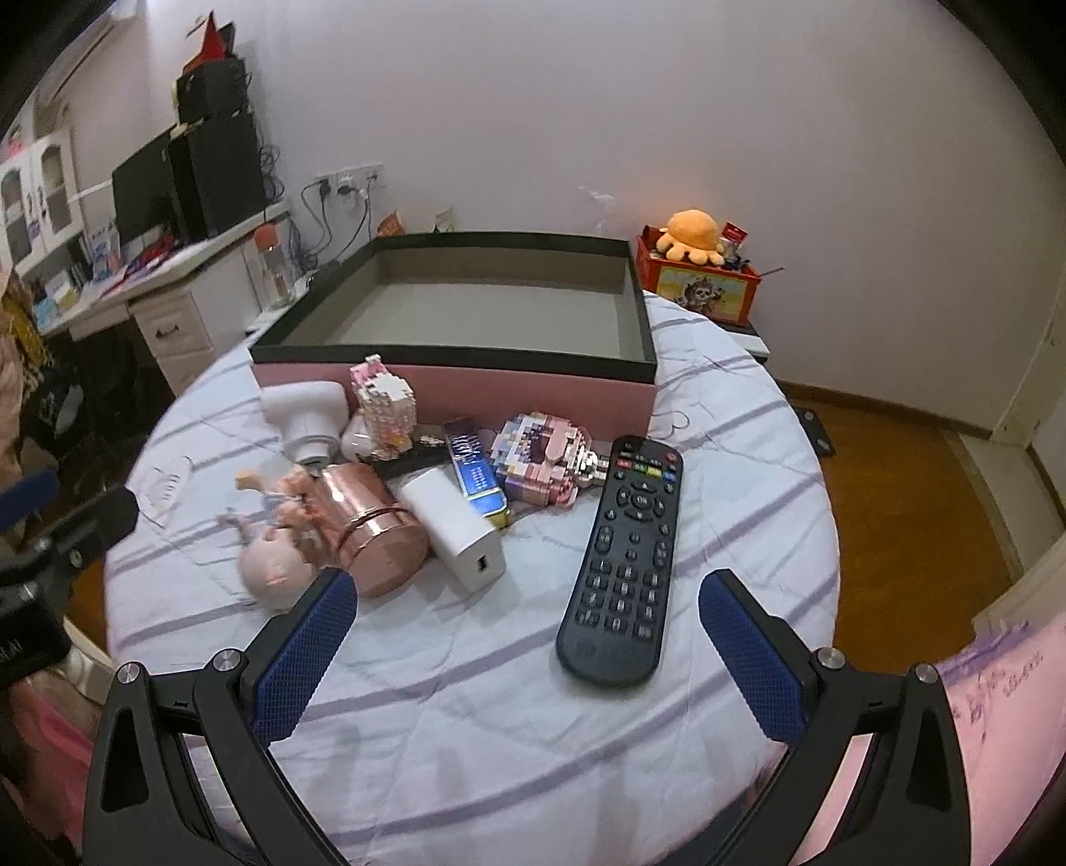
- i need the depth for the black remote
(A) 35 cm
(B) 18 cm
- (B)
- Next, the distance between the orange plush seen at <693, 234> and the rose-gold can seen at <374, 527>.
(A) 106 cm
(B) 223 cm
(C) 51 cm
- (A)
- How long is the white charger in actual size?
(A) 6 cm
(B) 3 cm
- (A)
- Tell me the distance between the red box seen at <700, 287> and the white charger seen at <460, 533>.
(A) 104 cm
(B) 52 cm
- (A)
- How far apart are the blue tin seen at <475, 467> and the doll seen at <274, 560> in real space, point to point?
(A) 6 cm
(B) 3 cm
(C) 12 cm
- (C)
